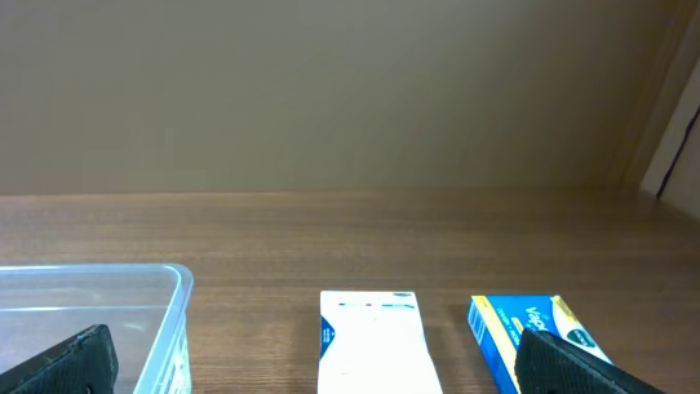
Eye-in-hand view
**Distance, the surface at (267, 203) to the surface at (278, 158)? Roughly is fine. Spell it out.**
Three inches.

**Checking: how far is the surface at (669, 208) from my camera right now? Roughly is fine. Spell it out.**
Twenty-five inches.

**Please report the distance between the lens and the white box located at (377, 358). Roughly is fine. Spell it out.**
Eleven inches.

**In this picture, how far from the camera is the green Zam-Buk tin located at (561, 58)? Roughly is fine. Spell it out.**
Not in the image.

